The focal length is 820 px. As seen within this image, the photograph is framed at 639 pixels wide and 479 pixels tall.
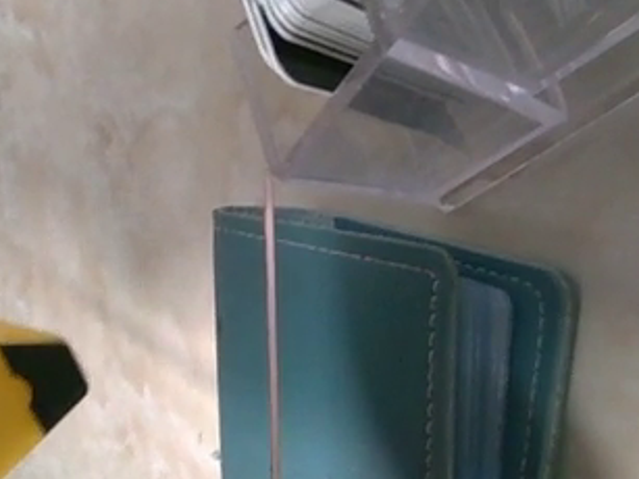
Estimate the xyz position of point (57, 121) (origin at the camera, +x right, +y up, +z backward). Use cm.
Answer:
(-9.9, 4.4, -30.2)

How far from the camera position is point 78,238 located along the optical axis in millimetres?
298

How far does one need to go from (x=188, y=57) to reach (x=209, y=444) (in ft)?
0.357

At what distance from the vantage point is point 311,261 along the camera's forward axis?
5.98 inches

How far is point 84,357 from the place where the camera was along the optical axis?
1.013 ft

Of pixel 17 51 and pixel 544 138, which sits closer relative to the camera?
pixel 544 138

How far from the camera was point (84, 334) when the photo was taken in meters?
0.306

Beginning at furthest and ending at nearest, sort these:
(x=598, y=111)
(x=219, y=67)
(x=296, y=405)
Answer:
(x=219, y=67) > (x=296, y=405) > (x=598, y=111)

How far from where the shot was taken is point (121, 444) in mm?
287

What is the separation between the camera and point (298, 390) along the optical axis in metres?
0.158

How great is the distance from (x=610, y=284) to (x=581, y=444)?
2.7cm

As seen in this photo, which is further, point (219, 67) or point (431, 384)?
point (219, 67)

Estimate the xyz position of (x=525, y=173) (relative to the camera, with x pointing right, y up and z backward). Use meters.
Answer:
(0.033, 0.011, -0.134)

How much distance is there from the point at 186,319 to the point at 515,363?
0.416 feet

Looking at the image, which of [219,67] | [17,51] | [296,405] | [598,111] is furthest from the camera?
[17,51]

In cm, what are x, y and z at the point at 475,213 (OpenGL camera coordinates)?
(2.7, 0.5, -14.3)

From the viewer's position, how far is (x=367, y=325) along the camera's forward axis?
0.463 feet

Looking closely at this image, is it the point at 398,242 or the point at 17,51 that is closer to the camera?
the point at 398,242

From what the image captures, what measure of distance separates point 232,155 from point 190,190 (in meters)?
0.026

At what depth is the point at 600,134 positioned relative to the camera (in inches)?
4.81

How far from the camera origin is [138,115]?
245mm

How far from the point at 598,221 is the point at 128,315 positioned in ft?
0.599

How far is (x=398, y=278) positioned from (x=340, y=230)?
0.026 metres
